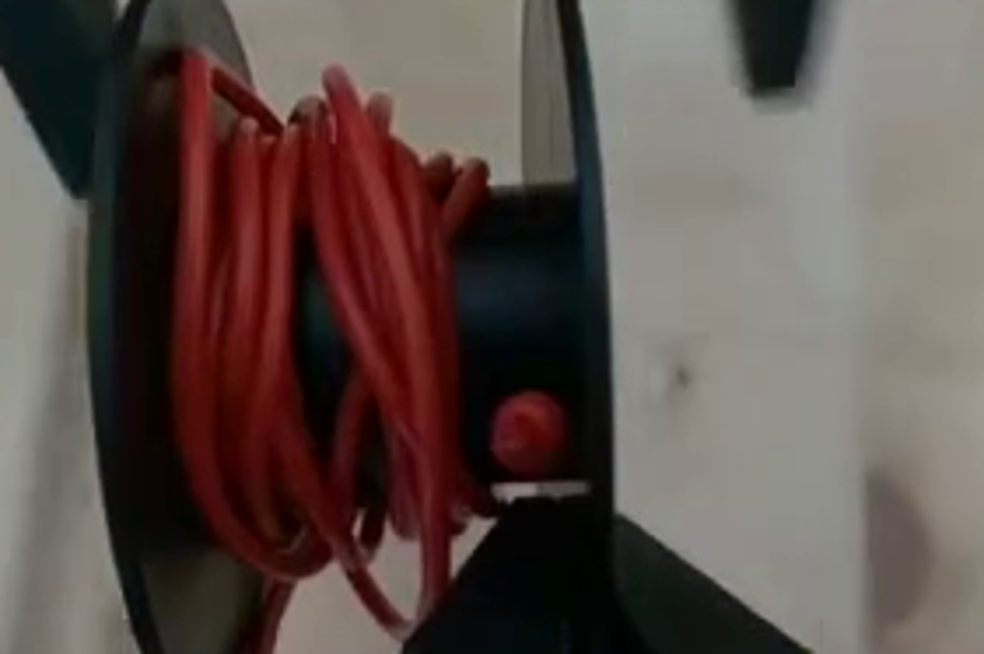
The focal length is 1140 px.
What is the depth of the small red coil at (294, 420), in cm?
9.4
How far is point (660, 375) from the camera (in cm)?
18.1
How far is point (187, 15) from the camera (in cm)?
10.6
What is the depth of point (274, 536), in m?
0.10
